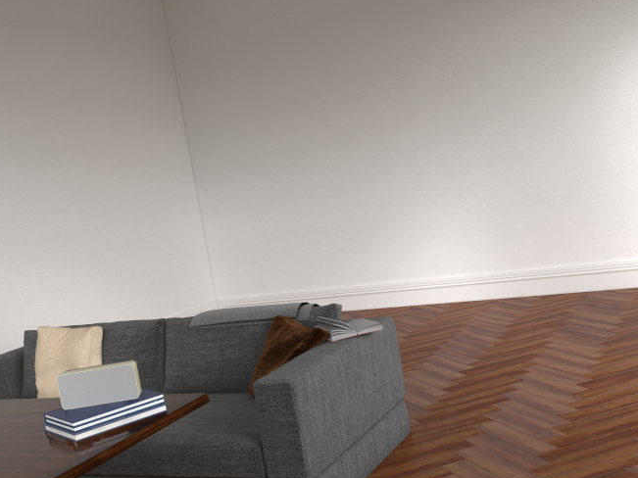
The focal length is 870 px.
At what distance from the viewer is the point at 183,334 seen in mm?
4852

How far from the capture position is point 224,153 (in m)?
9.25

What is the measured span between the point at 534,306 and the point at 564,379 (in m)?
2.41

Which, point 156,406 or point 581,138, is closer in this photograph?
point 156,406

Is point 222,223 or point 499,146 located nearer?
point 499,146

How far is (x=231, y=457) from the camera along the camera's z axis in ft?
12.2

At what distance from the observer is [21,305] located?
274 inches

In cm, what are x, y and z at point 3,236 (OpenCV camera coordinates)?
(-254, -2, 687)

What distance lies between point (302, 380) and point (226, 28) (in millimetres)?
6109

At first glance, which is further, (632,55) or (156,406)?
(632,55)

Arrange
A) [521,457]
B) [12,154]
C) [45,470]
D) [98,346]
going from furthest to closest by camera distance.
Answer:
[12,154], [98,346], [521,457], [45,470]

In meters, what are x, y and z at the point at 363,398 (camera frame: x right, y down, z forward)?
(0.21, 0.77, 4.18)

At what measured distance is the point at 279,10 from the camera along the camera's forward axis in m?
8.75

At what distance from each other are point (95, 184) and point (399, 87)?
2.99 meters

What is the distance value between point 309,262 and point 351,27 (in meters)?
2.37

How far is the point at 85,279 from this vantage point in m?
7.69

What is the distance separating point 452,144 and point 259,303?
105 inches

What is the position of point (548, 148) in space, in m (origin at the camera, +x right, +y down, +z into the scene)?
(2.02, -0.79, 7.86)

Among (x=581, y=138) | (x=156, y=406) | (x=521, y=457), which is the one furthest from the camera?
(x=581, y=138)

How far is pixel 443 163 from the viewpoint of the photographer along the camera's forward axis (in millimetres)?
8272

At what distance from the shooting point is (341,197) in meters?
8.76

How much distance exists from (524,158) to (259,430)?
4874mm

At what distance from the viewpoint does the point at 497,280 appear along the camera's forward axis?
818cm
